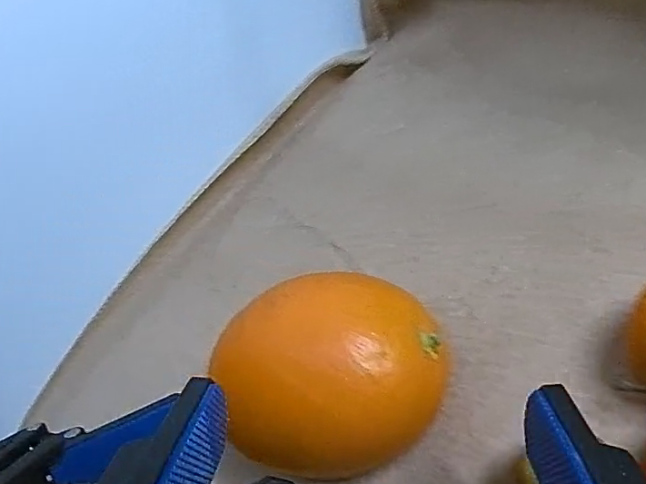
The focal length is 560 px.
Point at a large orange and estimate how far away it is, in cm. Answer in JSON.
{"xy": [332, 370], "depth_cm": 14.6}
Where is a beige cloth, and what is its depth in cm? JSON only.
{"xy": [540, 135], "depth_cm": 20.7}
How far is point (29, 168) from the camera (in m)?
0.214
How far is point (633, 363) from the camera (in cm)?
14.0
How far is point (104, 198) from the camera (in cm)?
24.3
